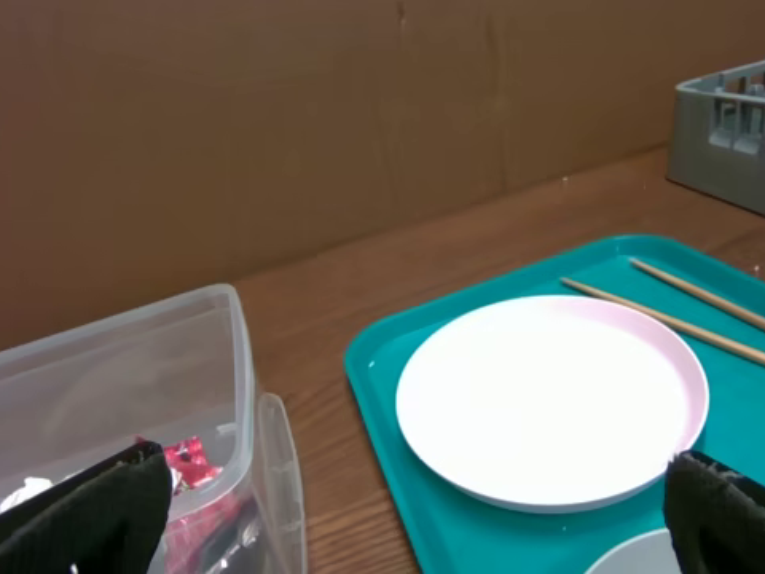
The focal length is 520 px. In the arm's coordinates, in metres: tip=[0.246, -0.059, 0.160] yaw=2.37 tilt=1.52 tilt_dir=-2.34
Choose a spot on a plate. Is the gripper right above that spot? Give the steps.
Plate: at (552, 401)
Spot straight below the gripper: below the picture
Offset right in the picture ≈ 0.056 m
Offset up in the picture ≈ 0.186 m
Picture right, in the arm's axes = (cos(yaw), sin(yaw)) = (cos(2.37), sin(2.37)) = (-0.717, 0.697)
Picture up, in the arm's axes = (-sin(yaw), cos(yaw)) = (-0.697, -0.717)
Move = offset right × picture right + offset up × picture up = 0.056 × (-0.717, 0.697) + 0.186 × (-0.697, -0.717) = (-0.170, -0.094) m
Goal = tip + move = (0.246, -0.059) + (-0.170, -0.094) = (0.076, -0.153) m
Length of the move = √((-0.170)² + (-0.094)²) = 0.194 m
Lined up (within 0.02 m)? 0.194 ≥ 0.02, so no
